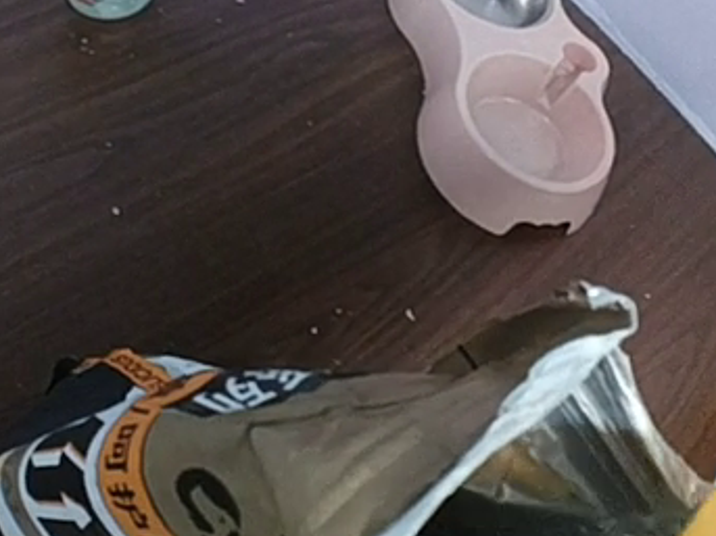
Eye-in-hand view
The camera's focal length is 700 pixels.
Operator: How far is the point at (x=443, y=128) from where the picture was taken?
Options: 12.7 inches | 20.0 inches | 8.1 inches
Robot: 20.0 inches
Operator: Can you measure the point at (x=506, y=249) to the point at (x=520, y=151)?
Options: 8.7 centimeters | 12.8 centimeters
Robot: 8.7 centimeters
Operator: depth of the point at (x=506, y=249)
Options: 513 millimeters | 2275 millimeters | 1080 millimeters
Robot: 513 millimeters
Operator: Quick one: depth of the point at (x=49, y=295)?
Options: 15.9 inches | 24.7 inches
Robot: 15.9 inches
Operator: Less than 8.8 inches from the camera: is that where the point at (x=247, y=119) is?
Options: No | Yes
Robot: No
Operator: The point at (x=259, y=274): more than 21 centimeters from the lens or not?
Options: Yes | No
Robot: Yes
